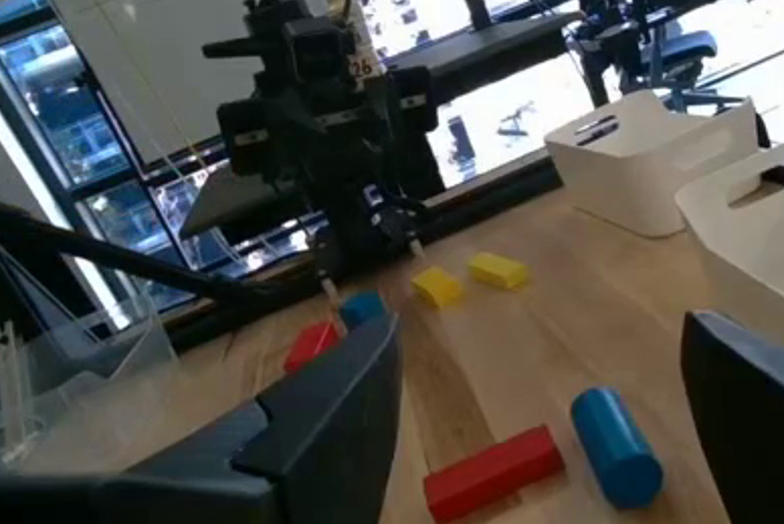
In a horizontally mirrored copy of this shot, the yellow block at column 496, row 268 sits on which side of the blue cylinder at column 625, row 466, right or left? right
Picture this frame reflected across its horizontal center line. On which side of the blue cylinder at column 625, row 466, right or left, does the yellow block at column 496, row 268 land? left
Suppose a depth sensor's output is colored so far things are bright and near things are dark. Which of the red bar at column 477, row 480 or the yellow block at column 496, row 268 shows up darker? the red bar
